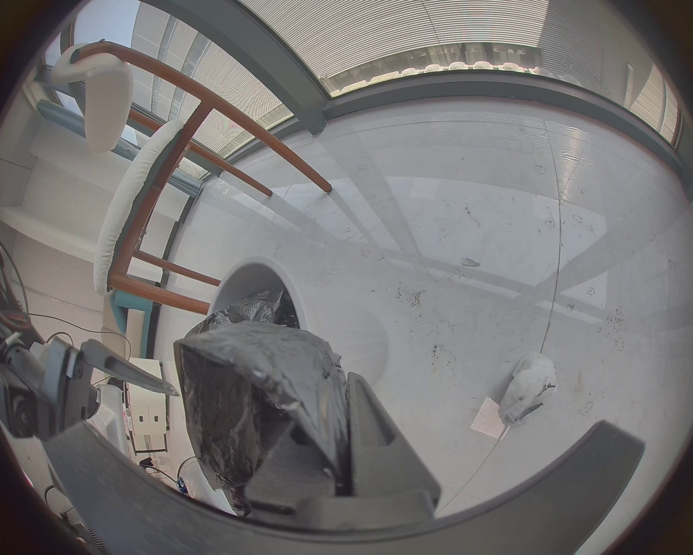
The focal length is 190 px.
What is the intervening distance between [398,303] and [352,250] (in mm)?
148

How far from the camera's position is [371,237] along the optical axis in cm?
37.4

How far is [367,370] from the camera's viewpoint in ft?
1.046

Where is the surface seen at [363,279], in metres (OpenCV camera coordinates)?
(0.034, 0.002, 0.363)

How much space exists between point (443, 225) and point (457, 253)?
0.192 feet

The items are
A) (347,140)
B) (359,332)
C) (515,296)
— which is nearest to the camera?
(515,296)

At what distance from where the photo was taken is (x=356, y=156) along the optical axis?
45.3 centimetres

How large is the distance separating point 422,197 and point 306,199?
33.6 centimetres

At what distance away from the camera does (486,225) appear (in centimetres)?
25.8

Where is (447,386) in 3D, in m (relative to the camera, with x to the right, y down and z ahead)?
(0.157, 0.167, 0.241)

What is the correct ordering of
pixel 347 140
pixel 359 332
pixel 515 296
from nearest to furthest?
pixel 515 296, pixel 359 332, pixel 347 140

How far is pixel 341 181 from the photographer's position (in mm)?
460

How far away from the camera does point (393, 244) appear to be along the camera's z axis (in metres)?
0.344

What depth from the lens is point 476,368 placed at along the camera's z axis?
0.226 meters

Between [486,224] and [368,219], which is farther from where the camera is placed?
[368,219]

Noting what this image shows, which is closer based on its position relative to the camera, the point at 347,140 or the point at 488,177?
the point at 488,177

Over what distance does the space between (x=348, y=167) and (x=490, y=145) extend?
0.350 metres

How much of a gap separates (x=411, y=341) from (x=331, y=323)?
16.5 cm

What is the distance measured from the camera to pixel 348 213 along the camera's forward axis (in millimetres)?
422

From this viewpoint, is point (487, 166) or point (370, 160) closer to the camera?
point (487, 166)

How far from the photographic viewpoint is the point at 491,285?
0.788 ft

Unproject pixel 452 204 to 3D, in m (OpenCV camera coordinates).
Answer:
(0.193, -0.133, 0.297)

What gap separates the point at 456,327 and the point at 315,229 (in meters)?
0.383
